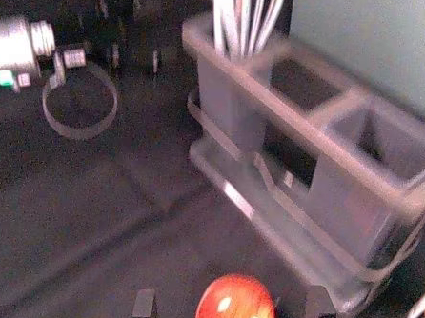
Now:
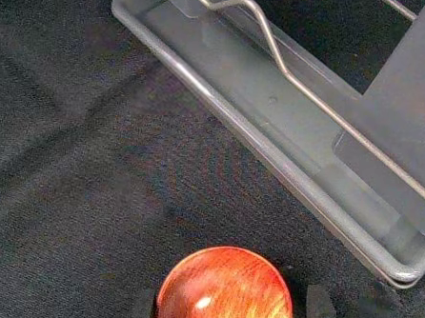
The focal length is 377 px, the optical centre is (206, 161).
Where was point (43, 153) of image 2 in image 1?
[141, 228]
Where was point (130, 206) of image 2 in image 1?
[188, 260]
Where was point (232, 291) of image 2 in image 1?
[243, 302]
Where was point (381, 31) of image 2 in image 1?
hidden
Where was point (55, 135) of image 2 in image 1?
[149, 218]
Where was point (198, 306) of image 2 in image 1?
[224, 308]
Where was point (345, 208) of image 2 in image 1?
[313, 267]
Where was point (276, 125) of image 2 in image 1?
[276, 219]
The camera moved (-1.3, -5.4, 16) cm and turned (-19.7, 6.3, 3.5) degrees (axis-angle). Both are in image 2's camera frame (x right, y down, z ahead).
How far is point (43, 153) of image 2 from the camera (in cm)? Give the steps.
Match in image 1: (141, 228)
Lens distortion: small
With the camera's turn undone = (141, 228) rotated by (19.7, -6.3, -3.5) degrees = (98, 102)
Parallax in x = 98 - 43 = 55 px
Pixels from centre = 98 - 206 = -108 px
Depth = (focal length · move right - pixels from centre · move ahead) / parallax = (377 · (-1.3) - (-108) · 16) / 55 = (-490.1 - (-1728)) / 55 = 1237.9 / 55 = 22.5 cm
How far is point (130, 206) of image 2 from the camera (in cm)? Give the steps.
Match in image 1: (188, 260)
Lens distortion: small
With the camera's turn undone = (188, 260) rotated by (19.7, -6.3, -3.5) degrees = (149, 131)
Parallax in y = 131 - 206 = -75 px
Pixels from centre = 131 - 161 = -30 px
Depth = (focal length · move down - pixels from centre · move ahead) / parallax = (377 · (-5.4) - (-30) · 16) / (-75) = (-2035.8 - (-480)) / (-75) = -1555.8 / (-75) = 20.7 cm
